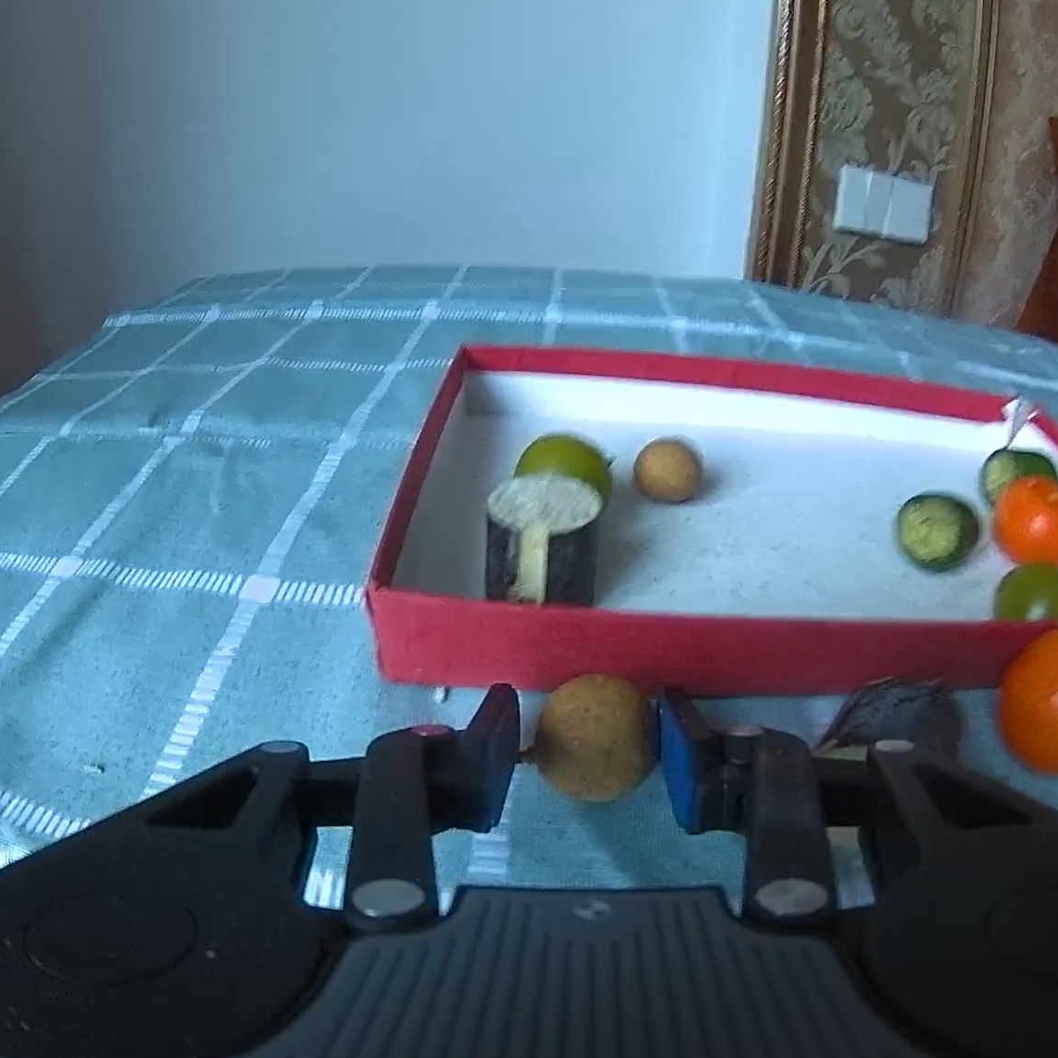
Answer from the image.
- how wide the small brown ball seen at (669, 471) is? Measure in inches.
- 1.0in
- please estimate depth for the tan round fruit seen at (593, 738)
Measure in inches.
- 5.5in
